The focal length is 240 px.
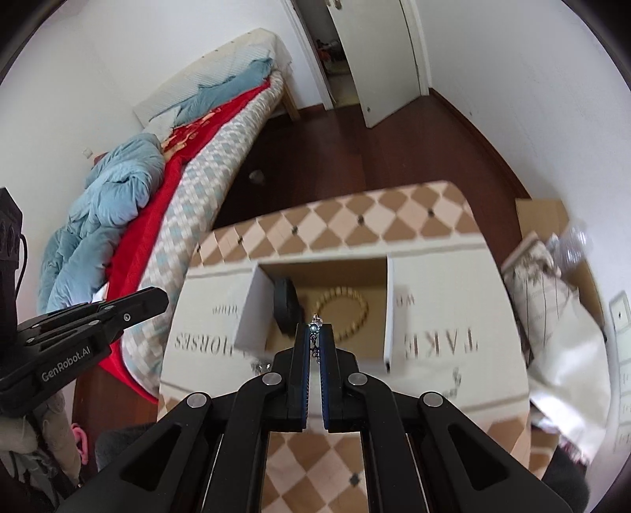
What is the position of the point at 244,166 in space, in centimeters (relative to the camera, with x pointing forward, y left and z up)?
(163.4, 51.4, 74.9)

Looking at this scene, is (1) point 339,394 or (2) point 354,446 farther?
(2) point 354,446

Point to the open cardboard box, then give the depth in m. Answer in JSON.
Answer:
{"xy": [389, 299], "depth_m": 0.239}

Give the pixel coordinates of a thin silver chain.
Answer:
(314, 326)

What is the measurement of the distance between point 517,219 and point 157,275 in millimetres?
1288

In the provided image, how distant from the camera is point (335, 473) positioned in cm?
20.9

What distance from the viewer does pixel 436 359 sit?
0.820ft

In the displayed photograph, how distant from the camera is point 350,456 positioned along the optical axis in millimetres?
218

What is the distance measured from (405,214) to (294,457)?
39.6 cm

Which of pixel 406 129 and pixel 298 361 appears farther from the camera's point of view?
pixel 406 129

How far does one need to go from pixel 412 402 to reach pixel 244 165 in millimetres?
1849

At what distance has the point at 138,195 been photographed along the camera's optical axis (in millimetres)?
600

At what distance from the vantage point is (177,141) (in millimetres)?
1206

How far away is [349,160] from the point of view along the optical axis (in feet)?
4.166

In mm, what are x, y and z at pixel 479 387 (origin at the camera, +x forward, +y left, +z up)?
(211, -194, -140)

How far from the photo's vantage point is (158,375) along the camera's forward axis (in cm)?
41.2

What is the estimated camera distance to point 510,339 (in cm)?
22.4

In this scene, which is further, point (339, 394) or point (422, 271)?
point (422, 271)

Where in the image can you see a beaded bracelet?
(342, 306)

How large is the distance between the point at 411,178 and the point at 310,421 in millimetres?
1109
